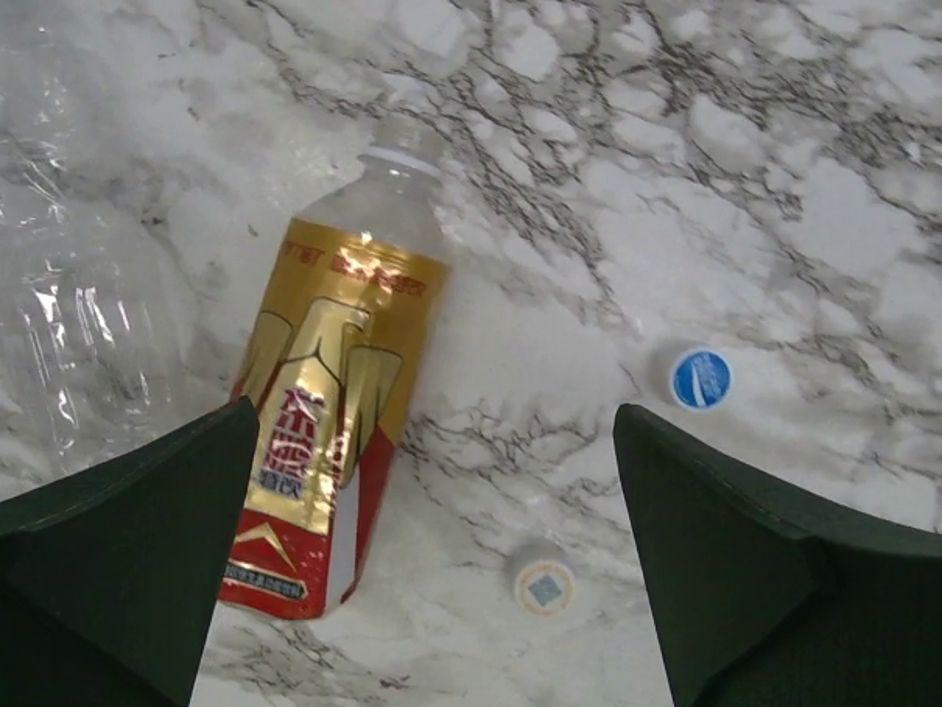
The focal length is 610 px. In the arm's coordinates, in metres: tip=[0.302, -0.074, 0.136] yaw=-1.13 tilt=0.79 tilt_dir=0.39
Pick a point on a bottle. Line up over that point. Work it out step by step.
Bottle: at (343, 324)
Spot straight below the gripper: (432, 361)
Error right in the image ~ -0.029 m
Error up in the image ~ 0.020 m
Image right, in the arm's axes = (cos(yaw), sin(yaw)) = (cos(-1.13), sin(-1.13)) = (0.427, -0.904)
Image up, in the arm's axes = (-sin(yaw), cos(yaw)) = (0.904, 0.427)
Move = error right * image right + error up * image up = -0.029 * (0.427, -0.904) + 0.020 * (0.904, 0.427) = (0.006, 0.035) m
Target = tip + move = (0.302, -0.074) + (0.006, 0.035) = (0.308, -0.039) m
Distance to move = sqrt(0.006**2 + 0.035**2) = 0.036 m
Lined up before the move (within 0.02 m)? 0.036 >= 0.02, so no
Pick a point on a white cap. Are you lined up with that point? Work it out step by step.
White cap: at (544, 581)
Spot straight below the gripper: (432, 361)
Error right in the image ~ 0.049 m
Error up in the image ~ -0.098 m
Image right, in the arm's axes = (cos(yaw), sin(yaw)) = (cos(-1.13), sin(-1.13)) = (0.427, -0.904)
Image up, in the arm's axes = (-sin(yaw), cos(yaw)) = (0.904, 0.427)
Move = error right * image right + error up * image up = 0.049 * (0.427, -0.904) + (-0.098) * (0.904, 0.427) = (-0.068, -0.086) m
Target = tip + move = (0.302, -0.074) + (-0.068, -0.086) = (0.234, -0.160) m
Distance to move = sqrt((-0.068)**2 + (-0.086)**2) = 0.110 m
Lined up (within 0.02 m)? 0.110 >= 0.02, so no
